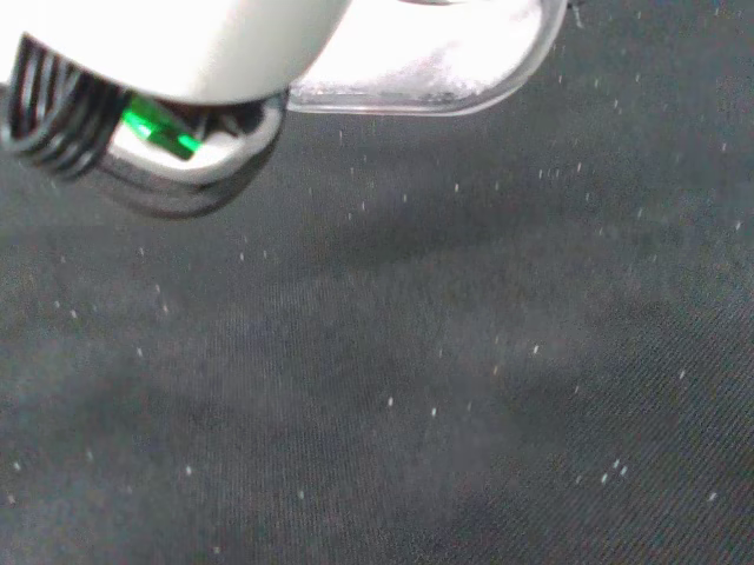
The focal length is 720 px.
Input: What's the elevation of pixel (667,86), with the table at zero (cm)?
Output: 0 centimetres
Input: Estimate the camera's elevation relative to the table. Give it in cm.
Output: 10 centimetres
